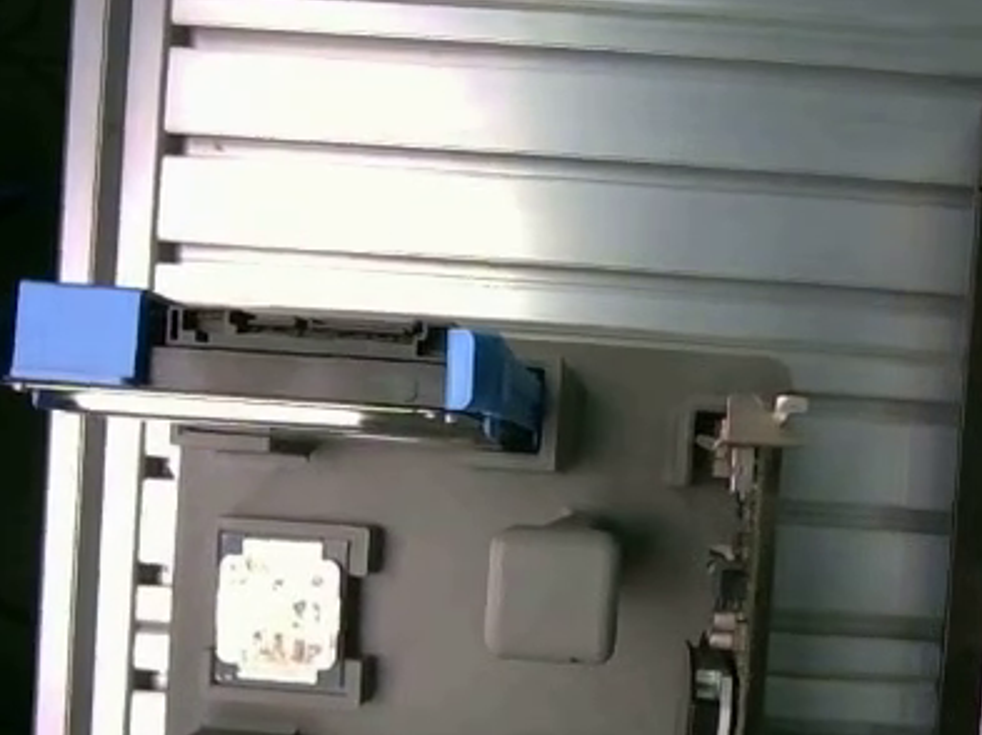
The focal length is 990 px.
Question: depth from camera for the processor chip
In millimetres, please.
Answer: 343

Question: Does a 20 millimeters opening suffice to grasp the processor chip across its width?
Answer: No

